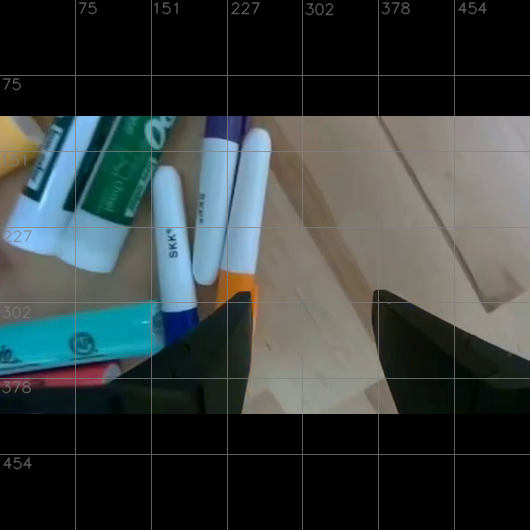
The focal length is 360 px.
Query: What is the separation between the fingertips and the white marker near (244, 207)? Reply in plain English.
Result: The gap between the jaw tips and the white marker near (244, 207) is about 4.5 cm.
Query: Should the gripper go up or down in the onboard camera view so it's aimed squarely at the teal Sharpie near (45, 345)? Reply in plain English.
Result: To face the teal Sharpie near (45, 345) head-on, the arm should shift in its camera frame down.
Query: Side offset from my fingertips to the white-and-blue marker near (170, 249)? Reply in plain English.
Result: The side offset from the fingertips to the white-and-blue marker near (170, 249) works out to 5.1 cm to the left.
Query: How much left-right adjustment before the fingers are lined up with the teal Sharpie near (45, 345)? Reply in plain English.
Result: The lateral shift required before the jaws line up with the teal Sharpie near (45, 345) is 9.0 cm to the left.
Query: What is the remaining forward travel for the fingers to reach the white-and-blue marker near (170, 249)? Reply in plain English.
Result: Along the tool axis, the white-and-blue marker near (170, 249) sits beyond the tool tip by 2.1 cm.
